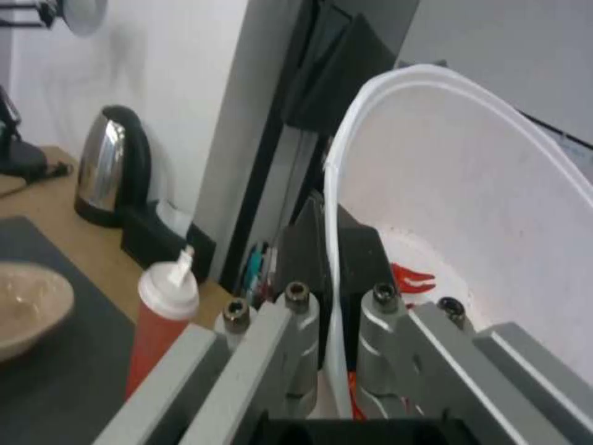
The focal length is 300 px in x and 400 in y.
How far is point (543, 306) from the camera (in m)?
0.186
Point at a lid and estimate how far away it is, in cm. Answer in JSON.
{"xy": [167, 286], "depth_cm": 45.2}
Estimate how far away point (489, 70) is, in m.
2.268
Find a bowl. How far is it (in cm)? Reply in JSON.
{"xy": [36, 294], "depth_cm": 52.0}
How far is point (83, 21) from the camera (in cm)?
72.2
